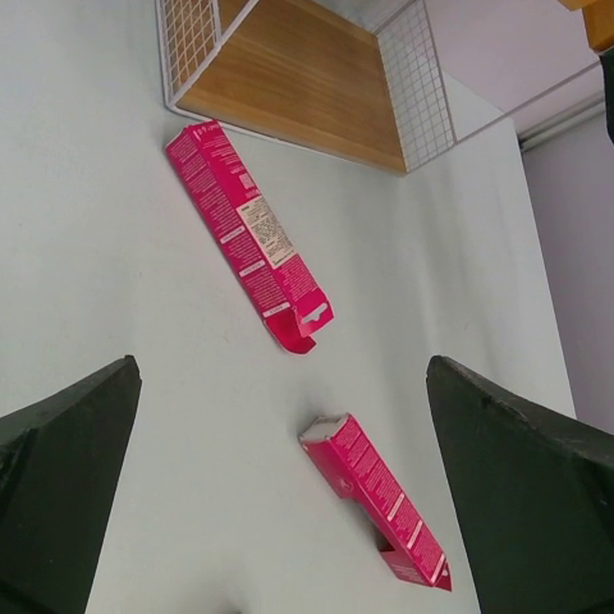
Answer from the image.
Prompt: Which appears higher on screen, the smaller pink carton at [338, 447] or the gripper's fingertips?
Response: the gripper's fingertips

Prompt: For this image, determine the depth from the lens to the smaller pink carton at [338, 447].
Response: 38.0 centimeters

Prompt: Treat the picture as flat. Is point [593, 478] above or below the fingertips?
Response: below

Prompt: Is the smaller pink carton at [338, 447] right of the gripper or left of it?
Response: right

